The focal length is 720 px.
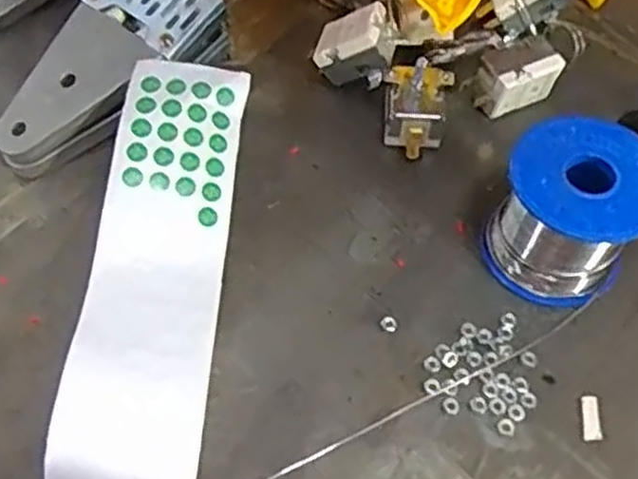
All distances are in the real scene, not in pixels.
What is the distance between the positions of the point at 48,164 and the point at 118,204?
6.4cm

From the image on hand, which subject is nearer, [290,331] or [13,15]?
[290,331]

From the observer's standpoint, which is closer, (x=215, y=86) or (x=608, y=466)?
(x=608, y=466)

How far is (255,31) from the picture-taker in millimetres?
433

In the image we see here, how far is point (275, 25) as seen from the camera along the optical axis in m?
0.438

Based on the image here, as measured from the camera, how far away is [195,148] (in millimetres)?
352

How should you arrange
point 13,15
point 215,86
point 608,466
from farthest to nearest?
point 13,15 > point 215,86 > point 608,466

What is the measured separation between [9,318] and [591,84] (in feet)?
1.090

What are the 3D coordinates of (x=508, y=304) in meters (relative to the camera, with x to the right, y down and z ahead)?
(0.087, 0.030, 0.341)

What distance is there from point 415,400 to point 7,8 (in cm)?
33.8

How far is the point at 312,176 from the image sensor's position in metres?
0.380

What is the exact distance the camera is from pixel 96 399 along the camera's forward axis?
29.4 cm

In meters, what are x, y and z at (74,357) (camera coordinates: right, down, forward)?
(-0.104, 0.050, 0.297)

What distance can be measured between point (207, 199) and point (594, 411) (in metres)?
0.197

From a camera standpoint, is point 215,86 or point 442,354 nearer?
point 442,354

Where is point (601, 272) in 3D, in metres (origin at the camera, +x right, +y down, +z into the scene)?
(0.131, 0.015, 0.348)

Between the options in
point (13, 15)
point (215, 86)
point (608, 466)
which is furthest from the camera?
point (13, 15)

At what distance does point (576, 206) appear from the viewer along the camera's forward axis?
1.004 ft

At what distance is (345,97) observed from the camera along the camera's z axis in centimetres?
41.0

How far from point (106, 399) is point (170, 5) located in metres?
0.207

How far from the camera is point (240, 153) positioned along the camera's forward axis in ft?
1.214

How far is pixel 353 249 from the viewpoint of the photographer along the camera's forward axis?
0.357 metres

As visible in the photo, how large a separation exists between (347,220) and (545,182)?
3.87 inches
